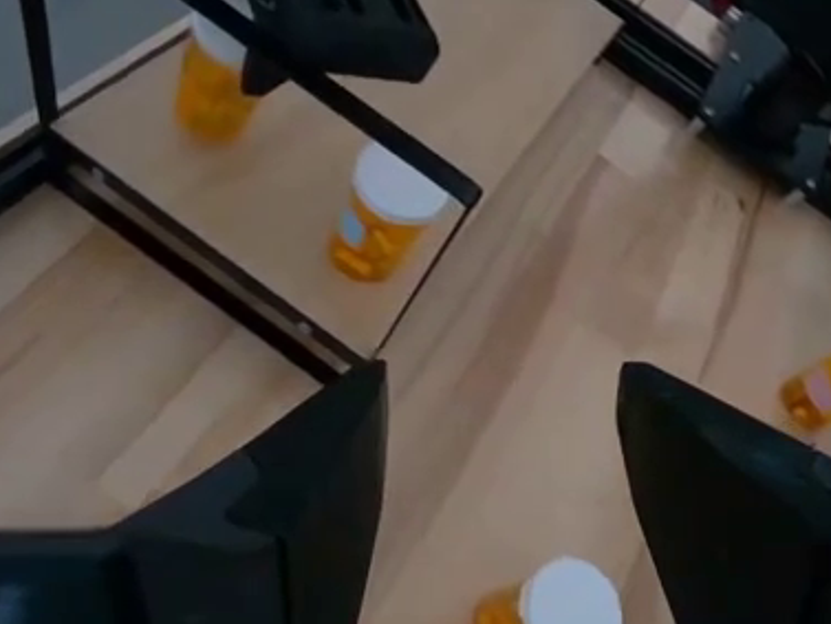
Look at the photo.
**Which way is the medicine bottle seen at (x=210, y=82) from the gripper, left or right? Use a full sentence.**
Relative to the end effector, the medicine bottle seen at (x=210, y=82) falls on the left.

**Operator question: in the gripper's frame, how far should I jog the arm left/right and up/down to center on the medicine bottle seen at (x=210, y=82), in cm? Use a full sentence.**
In the gripper frame, pointing the fingers straight at the medicine bottle seen at (x=210, y=82) calls for a shift of 12.7 centimeters left and 2.6 centimeters up.

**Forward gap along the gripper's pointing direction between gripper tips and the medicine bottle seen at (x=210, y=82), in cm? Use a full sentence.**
Along the tool axis, the medicine bottle seen at (x=210, y=82) sits beyond the tool tip by 25.8 centimeters.

